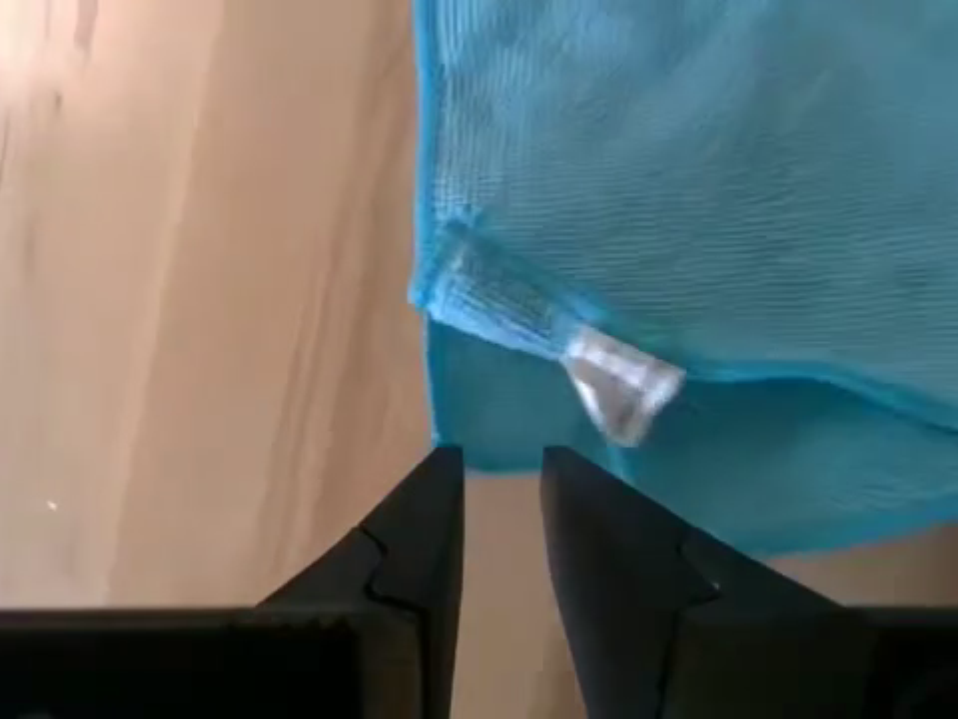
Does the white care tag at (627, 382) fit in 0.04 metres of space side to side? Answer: Yes.
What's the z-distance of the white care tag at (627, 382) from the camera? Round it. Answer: Roughly 0.13 metres.
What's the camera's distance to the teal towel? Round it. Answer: Roughly 0.13 metres.
